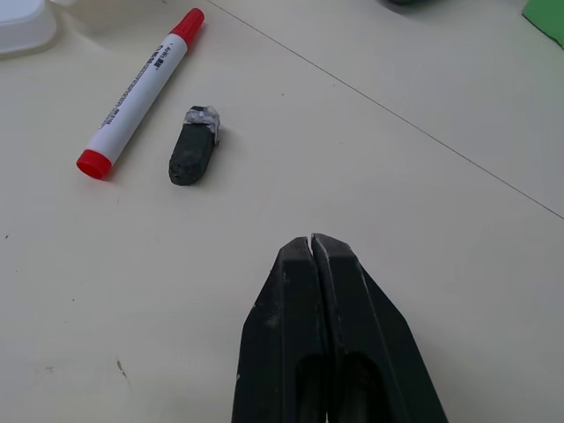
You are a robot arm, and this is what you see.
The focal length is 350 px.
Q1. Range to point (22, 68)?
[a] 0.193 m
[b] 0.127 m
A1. [a] 0.193 m

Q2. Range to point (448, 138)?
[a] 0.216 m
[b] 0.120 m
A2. [a] 0.216 m

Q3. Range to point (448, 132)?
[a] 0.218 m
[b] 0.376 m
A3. [a] 0.218 m

